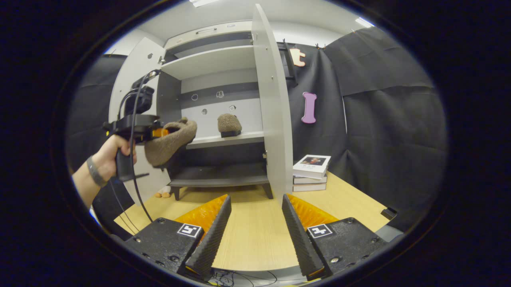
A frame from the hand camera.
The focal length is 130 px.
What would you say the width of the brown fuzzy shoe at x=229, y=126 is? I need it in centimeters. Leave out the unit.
7.6
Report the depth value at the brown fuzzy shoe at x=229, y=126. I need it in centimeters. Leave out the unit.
40.4
